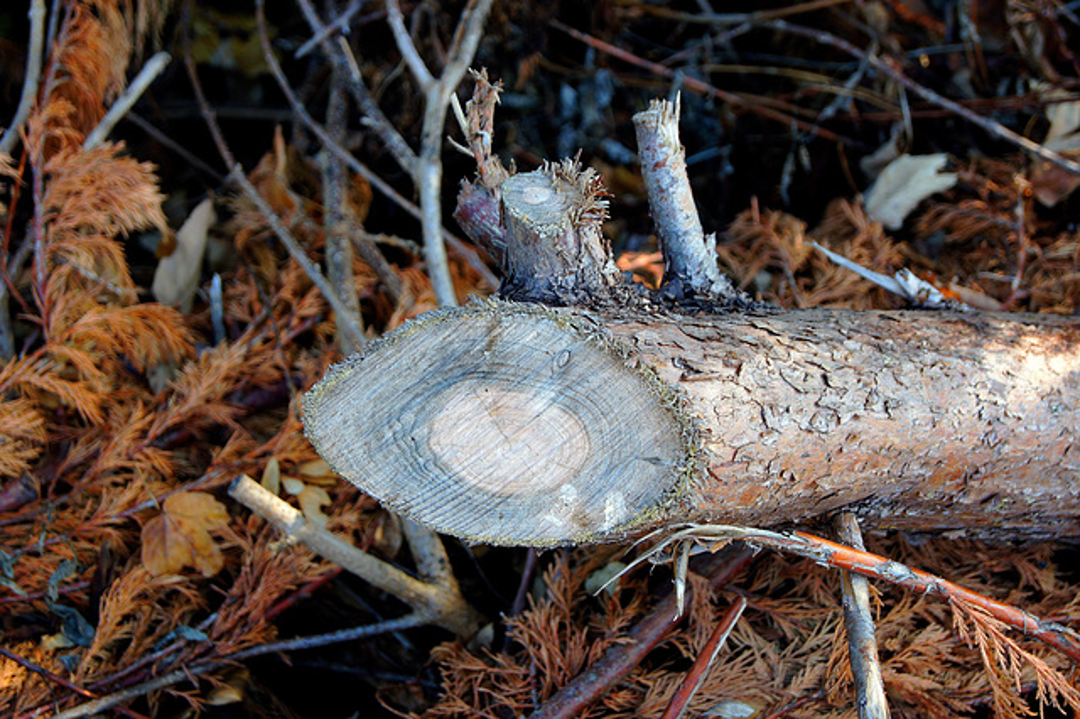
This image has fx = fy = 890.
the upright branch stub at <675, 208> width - 0.016 m
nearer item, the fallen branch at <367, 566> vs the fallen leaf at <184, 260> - the fallen branch
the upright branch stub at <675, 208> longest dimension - 0.076 m
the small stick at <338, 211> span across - 0.012 m
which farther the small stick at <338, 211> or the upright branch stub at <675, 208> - the small stick
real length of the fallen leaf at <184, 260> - 0.058 m
